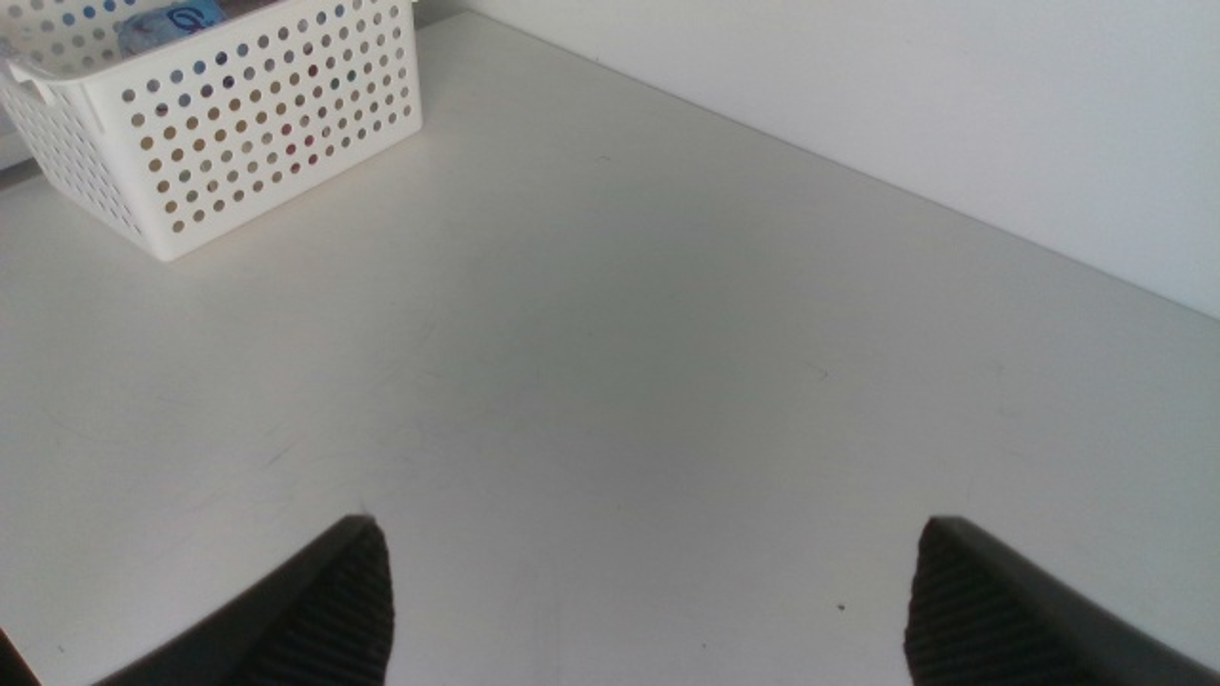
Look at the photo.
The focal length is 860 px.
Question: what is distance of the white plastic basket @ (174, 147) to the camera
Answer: I'd estimate 54.3 centimetres.

